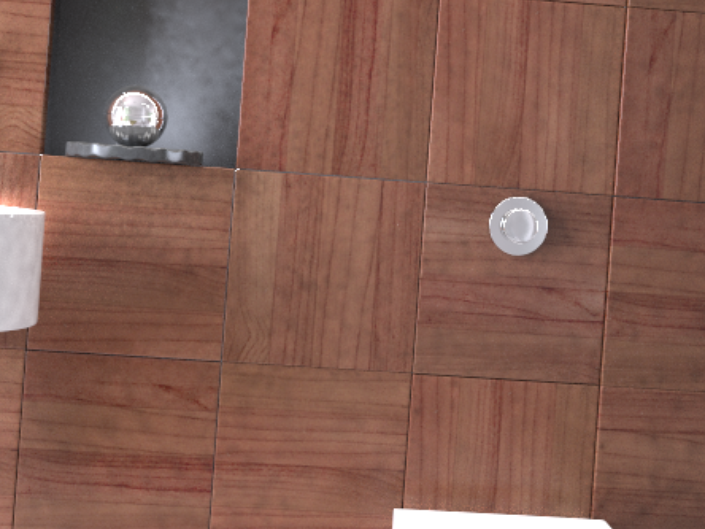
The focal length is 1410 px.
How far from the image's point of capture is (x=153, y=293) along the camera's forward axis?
232 cm

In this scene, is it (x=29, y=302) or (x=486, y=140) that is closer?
(x=29, y=302)

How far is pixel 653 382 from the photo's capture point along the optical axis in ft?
7.76

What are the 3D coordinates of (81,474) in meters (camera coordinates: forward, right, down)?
(2.33, -0.44, 0.34)

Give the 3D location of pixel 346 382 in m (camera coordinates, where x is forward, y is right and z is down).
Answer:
(2.35, -0.01, 0.19)

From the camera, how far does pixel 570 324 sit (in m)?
2.36

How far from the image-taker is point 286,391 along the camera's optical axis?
234 centimetres

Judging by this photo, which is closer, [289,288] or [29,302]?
[29,302]

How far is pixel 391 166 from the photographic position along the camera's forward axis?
7.64 ft

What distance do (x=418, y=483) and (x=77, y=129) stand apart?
832 mm

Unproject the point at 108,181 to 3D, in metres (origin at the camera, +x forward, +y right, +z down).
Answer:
(2.31, -0.40, -0.14)

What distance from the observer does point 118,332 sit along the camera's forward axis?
2.32 m

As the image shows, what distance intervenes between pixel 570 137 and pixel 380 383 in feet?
1.70

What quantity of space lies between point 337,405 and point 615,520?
504 millimetres

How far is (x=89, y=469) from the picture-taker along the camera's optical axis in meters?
2.33

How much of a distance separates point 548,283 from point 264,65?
1.95 feet

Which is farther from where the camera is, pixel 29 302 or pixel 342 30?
pixel 342 30

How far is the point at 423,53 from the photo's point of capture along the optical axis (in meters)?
2.32

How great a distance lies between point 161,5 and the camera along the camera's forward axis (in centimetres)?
241

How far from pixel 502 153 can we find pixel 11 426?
918 mm

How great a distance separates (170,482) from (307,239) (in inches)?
17.9
